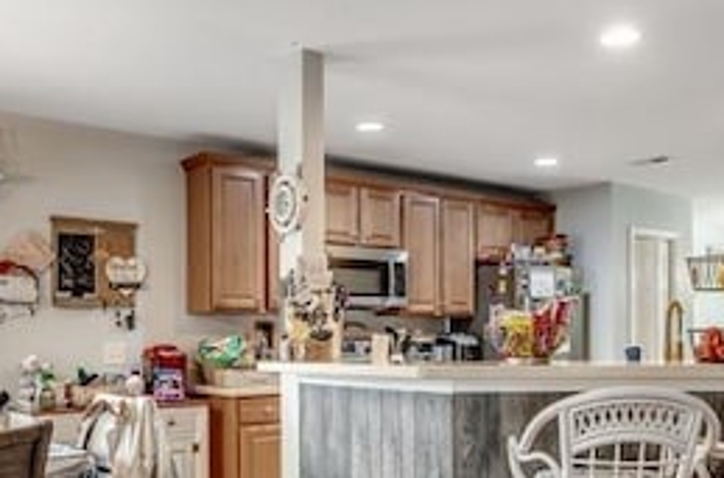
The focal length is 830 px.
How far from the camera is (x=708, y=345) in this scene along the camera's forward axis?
276cm

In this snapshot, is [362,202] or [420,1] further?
[362,202]

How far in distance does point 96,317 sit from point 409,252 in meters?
2.32

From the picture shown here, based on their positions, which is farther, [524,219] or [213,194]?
[524,219]

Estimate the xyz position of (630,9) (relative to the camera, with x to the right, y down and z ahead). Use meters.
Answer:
(1.04, -0.87, 3.28)

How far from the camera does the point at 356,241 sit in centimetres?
582

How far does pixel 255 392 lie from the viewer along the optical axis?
489 cm

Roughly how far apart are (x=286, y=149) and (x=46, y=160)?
5.72 ft

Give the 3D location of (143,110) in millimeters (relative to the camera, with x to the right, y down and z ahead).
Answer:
(-1194, -689, 4662)

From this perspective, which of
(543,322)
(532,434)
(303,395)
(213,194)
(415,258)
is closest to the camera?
(532,434)

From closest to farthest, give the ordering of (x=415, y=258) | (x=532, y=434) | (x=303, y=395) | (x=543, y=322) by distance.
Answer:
(x=532, y=434) < (x=543, y=322) < (x=303, y=395) < (x=415, y=258)

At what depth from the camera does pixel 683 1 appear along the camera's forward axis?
3.19 metres

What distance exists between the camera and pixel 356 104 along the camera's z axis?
465 cm

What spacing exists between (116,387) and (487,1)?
3.07m

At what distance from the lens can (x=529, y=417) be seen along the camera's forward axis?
2.70 m

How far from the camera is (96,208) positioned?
16.3ft

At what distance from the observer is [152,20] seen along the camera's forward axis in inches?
134

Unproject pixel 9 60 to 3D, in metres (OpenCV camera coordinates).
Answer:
(-1.58, -0.79, 3.86)

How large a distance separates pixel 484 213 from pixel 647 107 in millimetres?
2224

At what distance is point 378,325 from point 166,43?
318 cm

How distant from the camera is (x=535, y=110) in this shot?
4735 mm

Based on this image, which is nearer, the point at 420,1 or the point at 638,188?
the point at 420,1

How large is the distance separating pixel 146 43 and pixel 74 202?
160 cm
